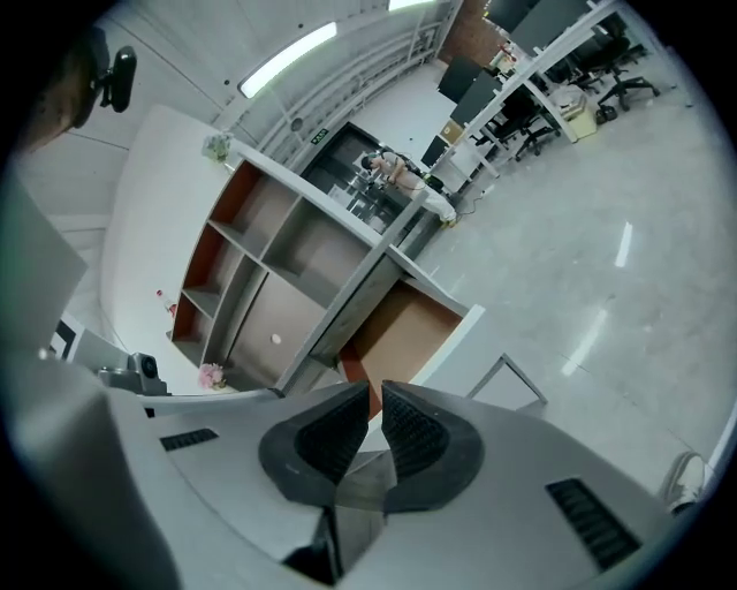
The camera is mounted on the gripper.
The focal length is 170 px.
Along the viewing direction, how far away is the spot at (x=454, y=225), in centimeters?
223.0
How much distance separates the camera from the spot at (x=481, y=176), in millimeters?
2446
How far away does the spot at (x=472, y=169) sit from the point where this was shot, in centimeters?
276.3
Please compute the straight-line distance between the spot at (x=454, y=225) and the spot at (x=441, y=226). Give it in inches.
20.3
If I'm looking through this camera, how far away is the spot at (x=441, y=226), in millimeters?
2717
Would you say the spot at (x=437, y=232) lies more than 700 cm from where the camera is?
no
